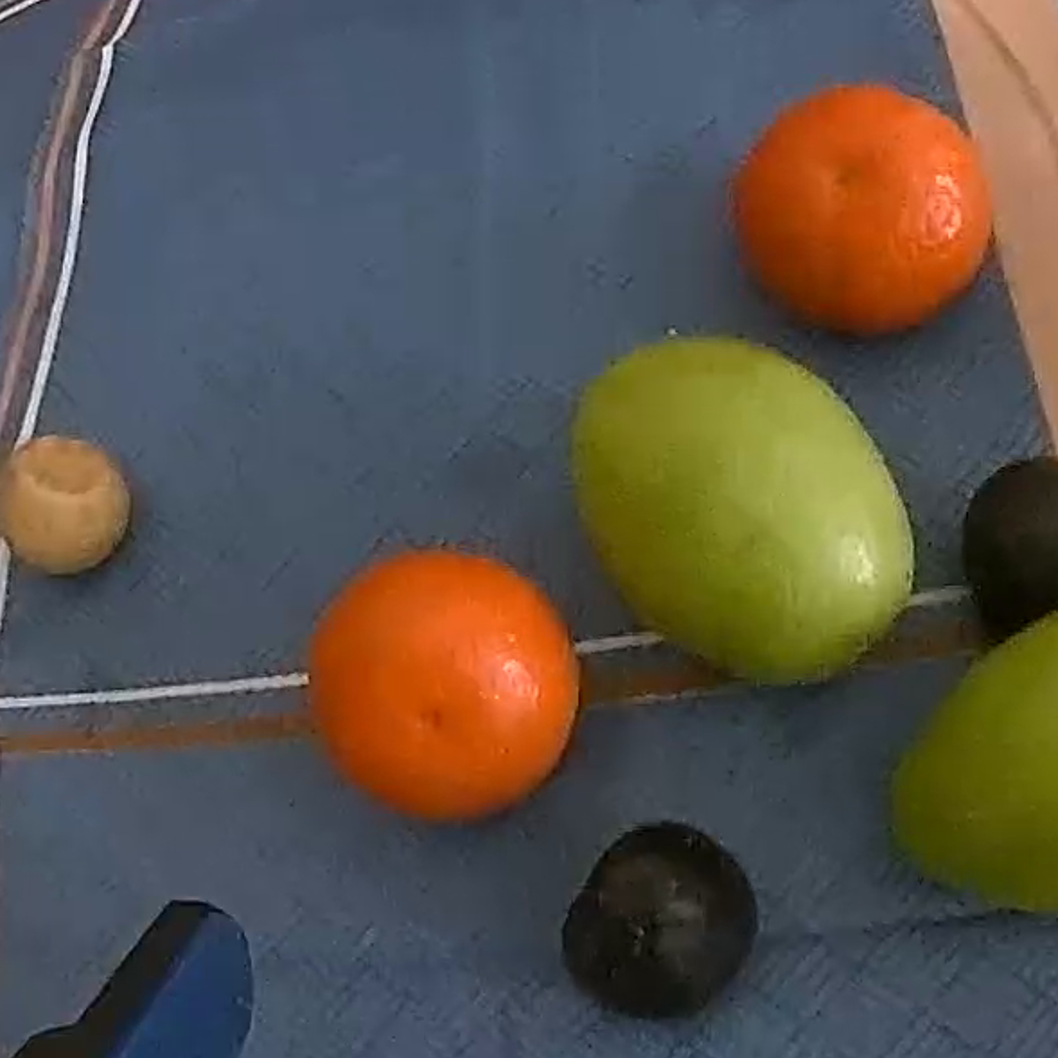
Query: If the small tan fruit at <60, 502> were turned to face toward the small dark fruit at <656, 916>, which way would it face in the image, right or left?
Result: Right.
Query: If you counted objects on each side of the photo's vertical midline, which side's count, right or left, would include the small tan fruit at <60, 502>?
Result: Left.
